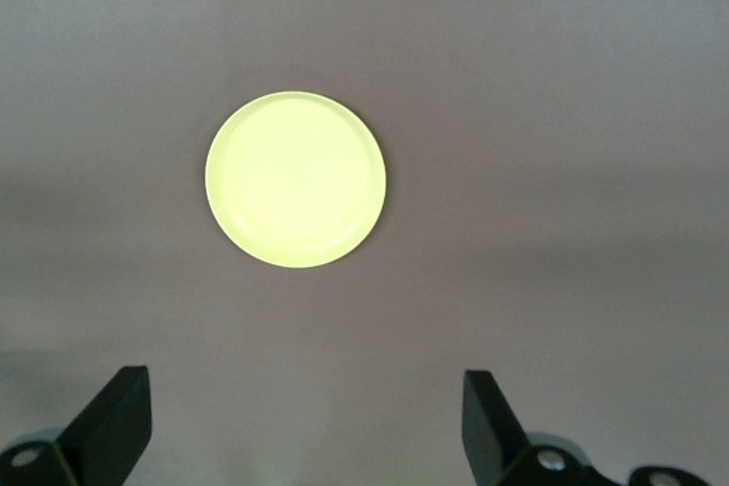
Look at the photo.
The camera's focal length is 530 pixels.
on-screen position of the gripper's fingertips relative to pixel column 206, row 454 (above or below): Above
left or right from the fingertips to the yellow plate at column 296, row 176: Left
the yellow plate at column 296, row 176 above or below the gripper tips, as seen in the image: Above
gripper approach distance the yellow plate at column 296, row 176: 16 inches
